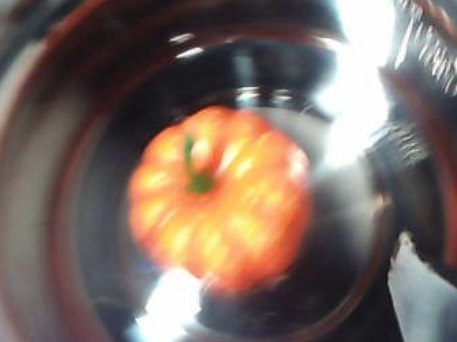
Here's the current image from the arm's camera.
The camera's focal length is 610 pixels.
Hey, is the orange pumpkin within 8.5 cm of your fingertips right now? Answer yes or no. -> No
